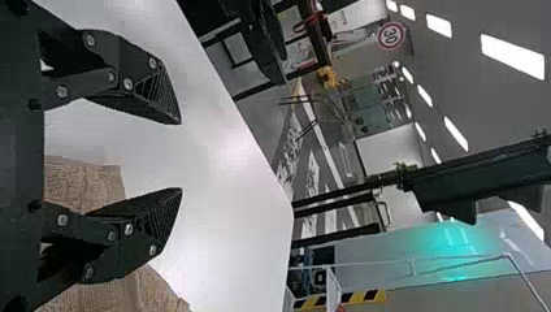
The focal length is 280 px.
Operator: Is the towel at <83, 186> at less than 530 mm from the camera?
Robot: Yes
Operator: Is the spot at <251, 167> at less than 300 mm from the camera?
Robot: No
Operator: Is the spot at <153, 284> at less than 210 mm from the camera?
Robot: No
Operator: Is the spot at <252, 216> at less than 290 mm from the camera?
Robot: No
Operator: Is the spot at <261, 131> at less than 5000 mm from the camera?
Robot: Yes
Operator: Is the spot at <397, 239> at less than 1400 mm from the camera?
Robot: No
